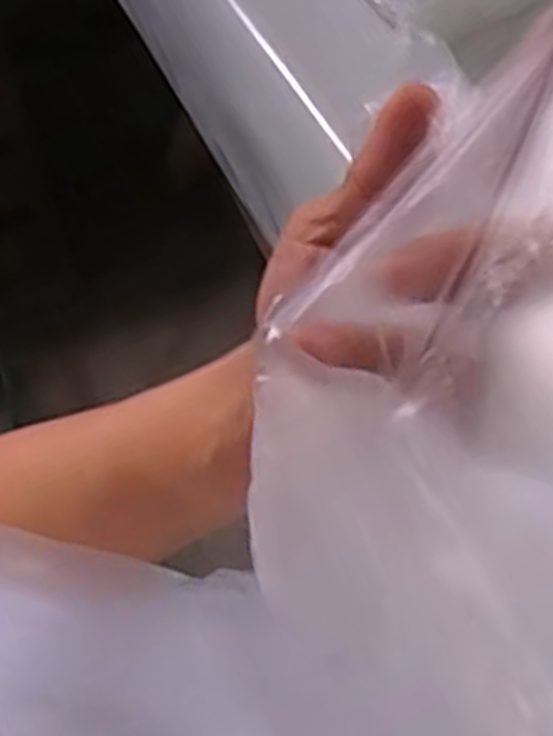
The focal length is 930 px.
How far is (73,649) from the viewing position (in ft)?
0.875

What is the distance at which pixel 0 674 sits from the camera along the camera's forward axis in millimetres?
233

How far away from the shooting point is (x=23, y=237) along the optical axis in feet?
4.734

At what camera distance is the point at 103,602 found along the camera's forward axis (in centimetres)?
29.0

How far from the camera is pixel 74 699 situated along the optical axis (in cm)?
25.4

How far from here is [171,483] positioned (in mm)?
311

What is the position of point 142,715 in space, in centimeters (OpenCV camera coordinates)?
(-3.8, 9.5, 27.5)

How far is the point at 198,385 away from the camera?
0.319 m

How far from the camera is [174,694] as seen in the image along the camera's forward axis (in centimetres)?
29.2

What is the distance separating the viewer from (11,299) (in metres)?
1.485

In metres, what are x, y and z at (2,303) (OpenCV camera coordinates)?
(-0.447, -0.105, 1.483)
